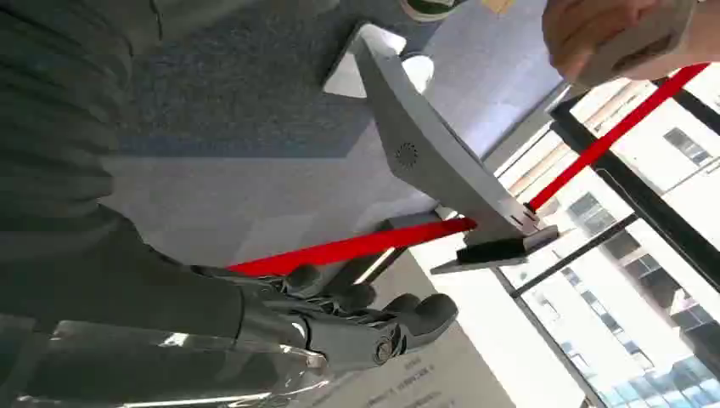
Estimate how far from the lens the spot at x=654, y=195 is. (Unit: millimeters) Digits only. 2713
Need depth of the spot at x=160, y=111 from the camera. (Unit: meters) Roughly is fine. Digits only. 1.26
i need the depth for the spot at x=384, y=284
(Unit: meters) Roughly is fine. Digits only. 3.32
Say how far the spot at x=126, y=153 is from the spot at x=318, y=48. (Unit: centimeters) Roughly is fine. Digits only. 81
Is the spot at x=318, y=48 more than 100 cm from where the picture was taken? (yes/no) yes
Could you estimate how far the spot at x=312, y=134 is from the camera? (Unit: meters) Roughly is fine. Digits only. 1.79
